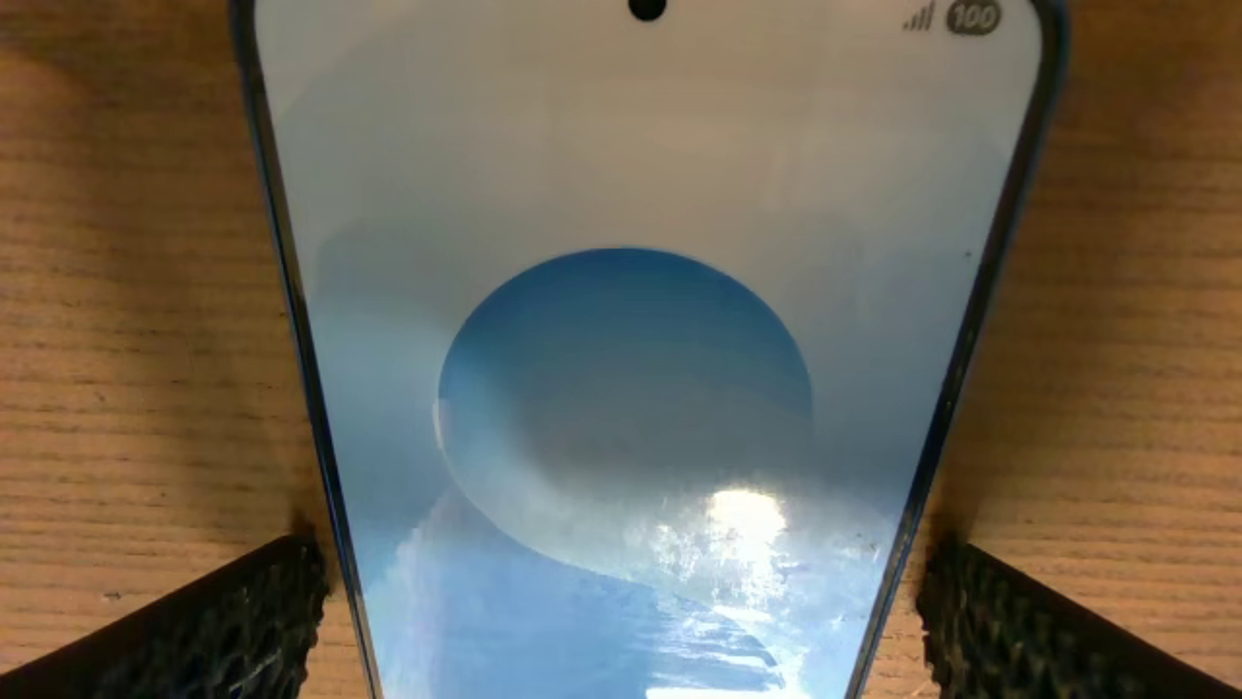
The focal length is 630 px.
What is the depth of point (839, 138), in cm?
6.0
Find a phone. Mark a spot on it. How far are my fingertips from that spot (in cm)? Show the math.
Where the fingertips would meet: pixel (619, 573), depth ≈ 9.5 cm
Phone: pixel (645, 210), depth ≈ 6.3 cm
Ahead = object depth − fingertip depth = 6.3 − 9.5 = -3.2 cm
Right of the fingertips ≈ 0.3 cm
Down from the fingertips ≈ -4.8 cm
Total distance = √(ahead² + right² + down²) = √((-3.2)² + 0.3² + (-4.8)²) = 5.8 cm
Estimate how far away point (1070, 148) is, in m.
0.07
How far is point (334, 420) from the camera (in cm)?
7.6
